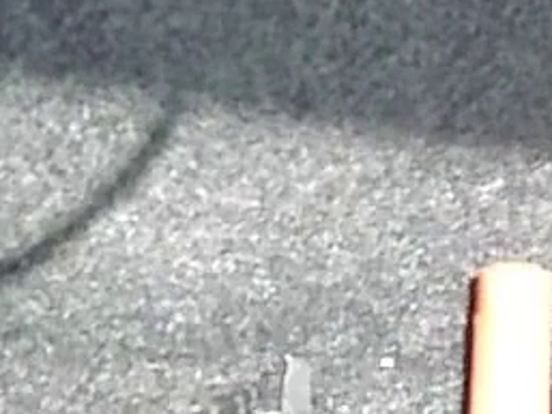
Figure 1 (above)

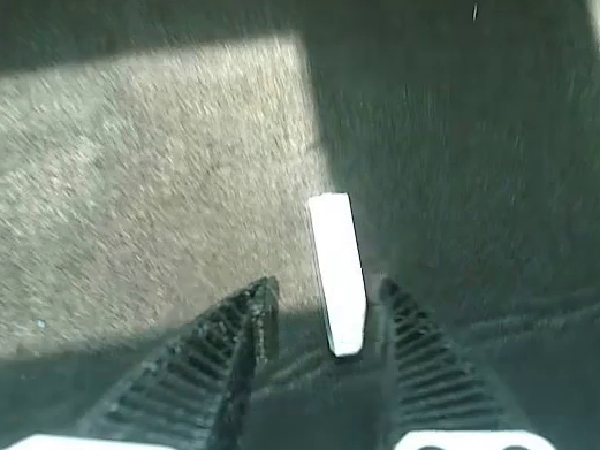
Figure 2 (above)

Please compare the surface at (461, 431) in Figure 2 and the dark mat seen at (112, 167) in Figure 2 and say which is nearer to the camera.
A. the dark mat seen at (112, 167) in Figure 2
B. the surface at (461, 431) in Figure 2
B
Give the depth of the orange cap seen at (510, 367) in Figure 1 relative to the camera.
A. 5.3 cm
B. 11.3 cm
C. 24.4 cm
B
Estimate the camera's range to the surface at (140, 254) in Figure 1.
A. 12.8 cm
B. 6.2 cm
A
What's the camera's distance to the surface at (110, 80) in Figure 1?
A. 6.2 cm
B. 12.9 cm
B
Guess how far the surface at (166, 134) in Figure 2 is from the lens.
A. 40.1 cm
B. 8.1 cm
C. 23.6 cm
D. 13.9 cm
C
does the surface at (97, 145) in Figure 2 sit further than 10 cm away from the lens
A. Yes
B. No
A
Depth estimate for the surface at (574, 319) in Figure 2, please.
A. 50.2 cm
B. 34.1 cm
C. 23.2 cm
C
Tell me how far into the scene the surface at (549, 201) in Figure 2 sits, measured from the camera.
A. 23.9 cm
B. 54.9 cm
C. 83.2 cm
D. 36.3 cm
A
